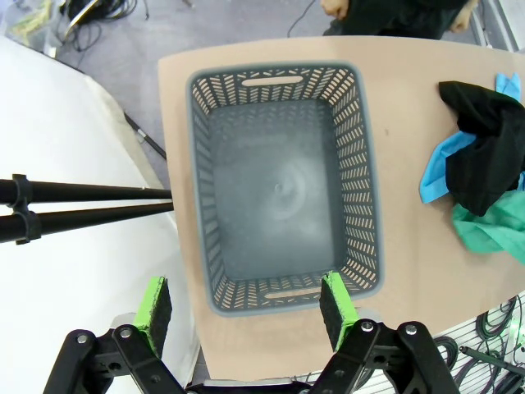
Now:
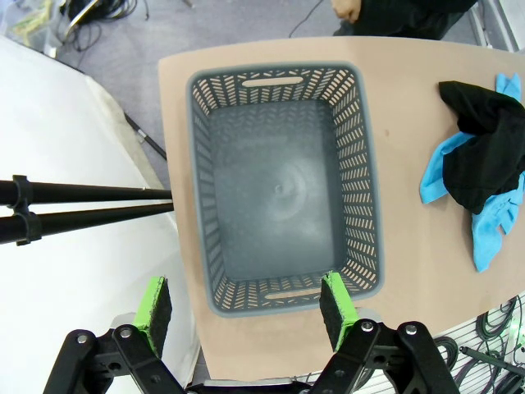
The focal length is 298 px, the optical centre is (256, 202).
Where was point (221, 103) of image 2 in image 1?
[220, 103]
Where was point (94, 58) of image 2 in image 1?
[94, 58]
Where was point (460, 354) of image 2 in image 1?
[460, 353]
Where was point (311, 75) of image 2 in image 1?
[310, 75]
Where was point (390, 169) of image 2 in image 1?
[390, 168]
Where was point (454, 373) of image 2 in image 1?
[453, 373]
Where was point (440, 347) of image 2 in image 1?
[439, 347]
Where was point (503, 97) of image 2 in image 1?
[503, 97]
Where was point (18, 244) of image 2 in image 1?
[17, 243]
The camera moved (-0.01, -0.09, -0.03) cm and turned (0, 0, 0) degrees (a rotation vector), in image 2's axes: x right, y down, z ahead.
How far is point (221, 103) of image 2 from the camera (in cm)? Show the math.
Match in image 1: (220, 103)
Lens distortion: small
Corrected for the turn = (220, 103) rotated by (0, 0, 0) degrees = (220, 103)
Parallax in x = 220 − 221 = -1 px, too small to triangulate
Depth by eye ≈ 44.3 cm
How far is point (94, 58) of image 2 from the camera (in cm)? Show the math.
Match in image 1: (94, 58)
Lens distortion: too large to triangulate
Depth by eye ≈ 131.2 cm
